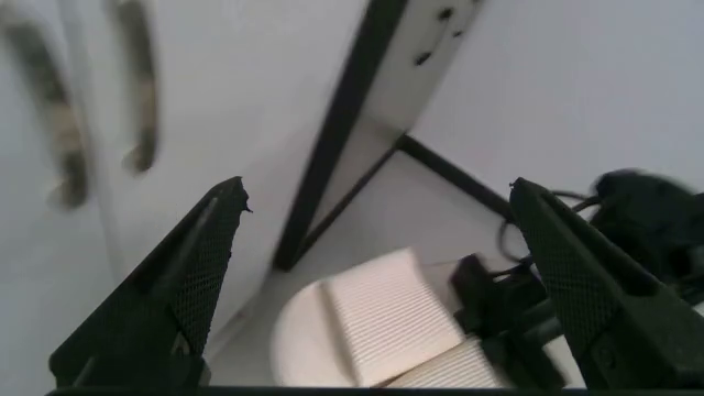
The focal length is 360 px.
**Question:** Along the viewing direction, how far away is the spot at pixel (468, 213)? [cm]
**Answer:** About 116.9cm

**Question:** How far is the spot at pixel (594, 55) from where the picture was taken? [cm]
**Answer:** About 94.7cm

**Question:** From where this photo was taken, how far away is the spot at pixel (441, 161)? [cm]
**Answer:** About 123.6cm

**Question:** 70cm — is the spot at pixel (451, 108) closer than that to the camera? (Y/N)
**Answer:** N

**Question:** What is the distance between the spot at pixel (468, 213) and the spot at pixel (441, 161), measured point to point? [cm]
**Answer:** About 20.4cm

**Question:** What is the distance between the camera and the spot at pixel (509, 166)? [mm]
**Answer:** About 1217mm

